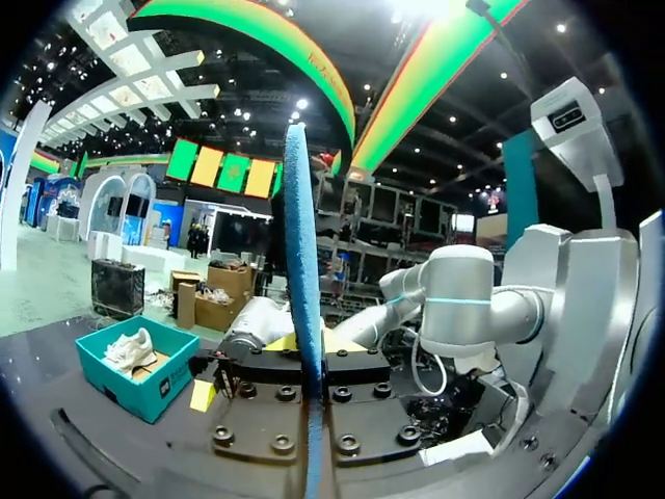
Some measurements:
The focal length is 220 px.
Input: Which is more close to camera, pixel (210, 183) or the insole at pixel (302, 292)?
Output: the insole at pixel (302, 292)
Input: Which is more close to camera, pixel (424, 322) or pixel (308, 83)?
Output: pixel (424, 322)
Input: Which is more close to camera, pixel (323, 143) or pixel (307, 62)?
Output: pixel (307, 62)
